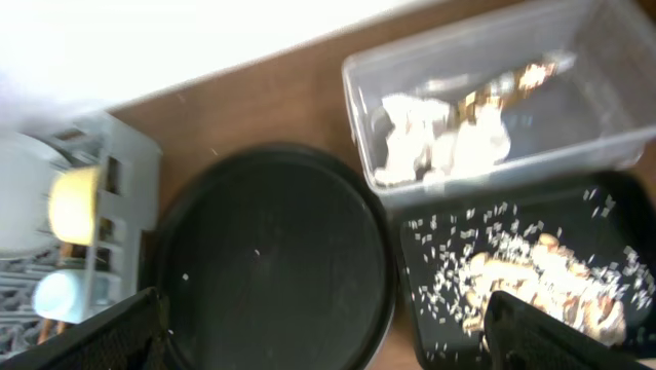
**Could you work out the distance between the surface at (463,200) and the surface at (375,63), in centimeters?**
20.6 cm

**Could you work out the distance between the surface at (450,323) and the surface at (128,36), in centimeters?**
61.3 cm

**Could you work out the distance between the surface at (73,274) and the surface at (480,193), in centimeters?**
52.0 cm

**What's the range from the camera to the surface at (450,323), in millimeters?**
382 mm

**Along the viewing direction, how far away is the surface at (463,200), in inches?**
16.7 in

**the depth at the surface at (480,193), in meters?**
0.420 m

